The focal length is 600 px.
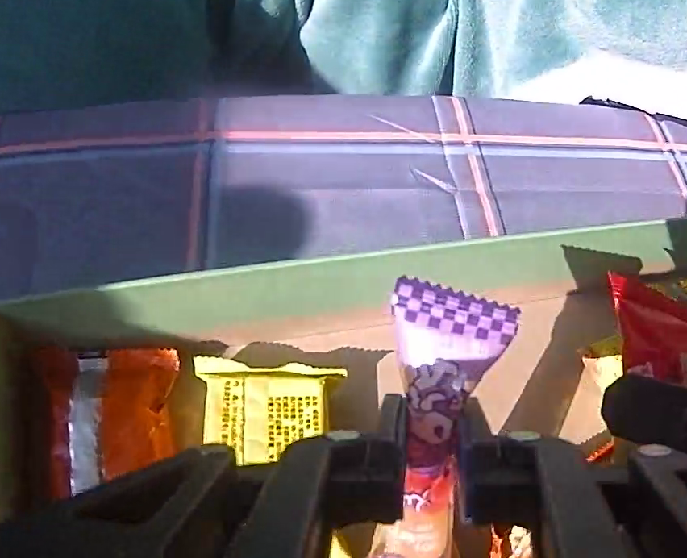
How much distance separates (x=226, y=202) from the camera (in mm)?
321

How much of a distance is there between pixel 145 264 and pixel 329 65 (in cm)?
25.4

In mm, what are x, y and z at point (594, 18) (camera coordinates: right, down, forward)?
(161, -172, 341)

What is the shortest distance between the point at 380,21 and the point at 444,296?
0.344m

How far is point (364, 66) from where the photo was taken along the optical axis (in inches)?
17.83

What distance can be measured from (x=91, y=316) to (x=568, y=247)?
0.700ft

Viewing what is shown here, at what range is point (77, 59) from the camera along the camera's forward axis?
35.4 cm

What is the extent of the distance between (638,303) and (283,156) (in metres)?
0.227

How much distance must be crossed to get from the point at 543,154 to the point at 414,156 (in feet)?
0.281

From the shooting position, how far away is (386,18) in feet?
1.395

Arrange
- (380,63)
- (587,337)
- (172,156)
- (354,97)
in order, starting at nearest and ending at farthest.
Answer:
(587,337)
(172,156)
(354,97)
(380,63)

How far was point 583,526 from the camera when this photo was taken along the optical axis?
2.66 inches

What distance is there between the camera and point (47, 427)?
0.737ft

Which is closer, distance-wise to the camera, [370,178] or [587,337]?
[587,337]

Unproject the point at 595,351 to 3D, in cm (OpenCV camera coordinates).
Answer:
(12.1, 3.6, 27.0)

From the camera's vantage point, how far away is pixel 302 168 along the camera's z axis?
1.108ft

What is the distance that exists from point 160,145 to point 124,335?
13.9 cm

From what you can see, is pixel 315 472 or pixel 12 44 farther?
pixel 12 44

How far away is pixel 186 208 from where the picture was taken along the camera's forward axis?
317mm

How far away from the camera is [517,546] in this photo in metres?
0.201

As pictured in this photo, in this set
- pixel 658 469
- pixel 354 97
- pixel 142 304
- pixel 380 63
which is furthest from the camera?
pixel 380 63

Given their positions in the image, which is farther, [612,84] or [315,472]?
[612,84]

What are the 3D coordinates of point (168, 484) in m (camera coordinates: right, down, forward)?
(-0.028, 0.032, 0.088)
